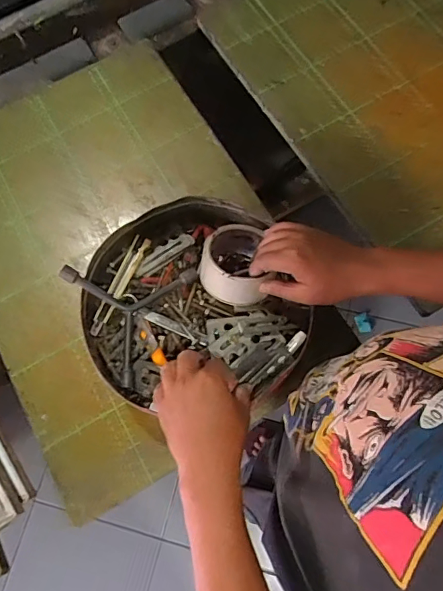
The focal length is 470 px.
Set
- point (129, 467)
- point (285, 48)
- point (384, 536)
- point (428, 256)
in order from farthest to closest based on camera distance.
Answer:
point (285, 48) → point (129, 467) → point (428, 256) → point (384, 536)

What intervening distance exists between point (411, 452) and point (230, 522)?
0.603 feet

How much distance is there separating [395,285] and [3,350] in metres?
0.479

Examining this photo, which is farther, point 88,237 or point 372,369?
point 88,237

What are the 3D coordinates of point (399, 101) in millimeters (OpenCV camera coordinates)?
(258, -282, 682)

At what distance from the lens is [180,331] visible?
564mm

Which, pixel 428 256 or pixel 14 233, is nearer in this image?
pixel 428 256

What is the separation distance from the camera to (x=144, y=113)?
2.319 ft

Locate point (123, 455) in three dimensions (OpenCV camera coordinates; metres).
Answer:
(-0.115, 0.189, 0.553)

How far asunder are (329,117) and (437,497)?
1.882 feet

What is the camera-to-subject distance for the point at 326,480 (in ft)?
1.178

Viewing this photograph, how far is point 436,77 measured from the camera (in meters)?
0.684

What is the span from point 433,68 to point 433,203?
22.0 centimetres

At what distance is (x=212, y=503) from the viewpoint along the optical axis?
400 mm

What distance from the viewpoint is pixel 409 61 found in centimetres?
69.8

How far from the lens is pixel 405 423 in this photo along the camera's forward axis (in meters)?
0.309

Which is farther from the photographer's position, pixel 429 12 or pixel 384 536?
pixel 429 12

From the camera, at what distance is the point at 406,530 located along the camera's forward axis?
0.247m

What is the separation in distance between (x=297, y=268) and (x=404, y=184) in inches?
10.25

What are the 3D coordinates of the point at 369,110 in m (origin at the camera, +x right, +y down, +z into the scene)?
(0.216, -0.270, 0.685)

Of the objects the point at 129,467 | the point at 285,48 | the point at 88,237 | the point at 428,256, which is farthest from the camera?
the point at 285,48

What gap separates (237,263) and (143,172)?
0.202 metres

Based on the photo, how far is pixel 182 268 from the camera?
0.599 m
